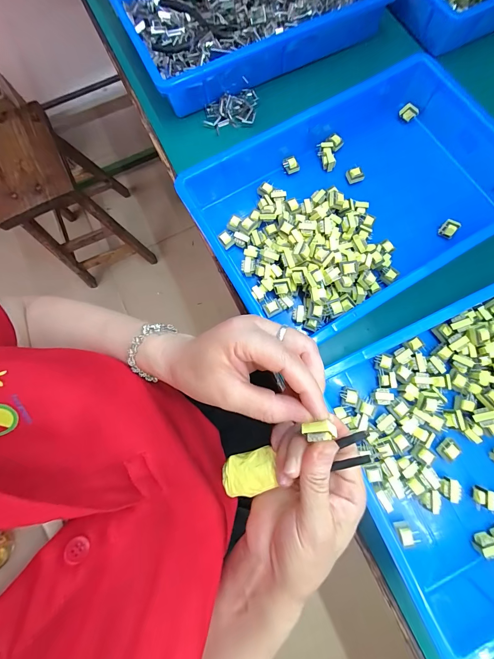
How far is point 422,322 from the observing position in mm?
273

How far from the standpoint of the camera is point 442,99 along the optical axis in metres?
0.32

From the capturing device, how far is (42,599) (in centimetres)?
15.0

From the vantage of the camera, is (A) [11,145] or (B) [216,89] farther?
(A) [11,145]

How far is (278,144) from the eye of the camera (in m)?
0.33

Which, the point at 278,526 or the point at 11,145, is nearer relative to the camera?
the point at 278,526

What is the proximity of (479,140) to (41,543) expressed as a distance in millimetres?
548

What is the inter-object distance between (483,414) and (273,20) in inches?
22.31

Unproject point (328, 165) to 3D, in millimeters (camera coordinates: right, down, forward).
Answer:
(111, -221, 354)

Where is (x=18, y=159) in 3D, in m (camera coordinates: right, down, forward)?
(-0.575, -0.441, 0.735)

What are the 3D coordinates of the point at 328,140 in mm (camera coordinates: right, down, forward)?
(112, -258, 353)

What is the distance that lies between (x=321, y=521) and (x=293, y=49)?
542 mm

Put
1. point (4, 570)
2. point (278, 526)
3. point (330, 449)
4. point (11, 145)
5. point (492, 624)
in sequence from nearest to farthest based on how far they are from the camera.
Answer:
point (4, 570) → point (330, 449) → point (278, 526) → point (492, 624) → point (11, 145)

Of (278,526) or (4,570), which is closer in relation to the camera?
(4,570)

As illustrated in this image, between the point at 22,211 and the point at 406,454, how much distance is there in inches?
36.49

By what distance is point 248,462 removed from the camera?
247 millimetres

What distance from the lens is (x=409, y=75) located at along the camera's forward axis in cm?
32.6

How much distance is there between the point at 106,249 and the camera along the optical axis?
101.7 centimetres

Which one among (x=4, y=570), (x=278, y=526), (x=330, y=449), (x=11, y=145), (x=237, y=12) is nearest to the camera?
(x=4, y=570)

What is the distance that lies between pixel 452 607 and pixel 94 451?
333mm

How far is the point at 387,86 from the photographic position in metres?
0.34

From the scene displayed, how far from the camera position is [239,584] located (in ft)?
0.78

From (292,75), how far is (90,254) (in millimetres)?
865
